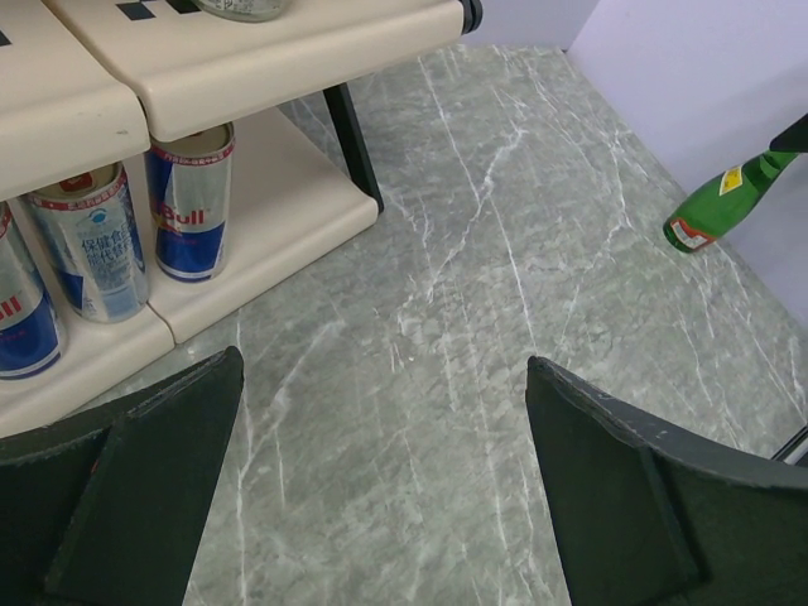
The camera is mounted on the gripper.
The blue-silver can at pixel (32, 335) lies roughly 25.3 cm from the fingertips.
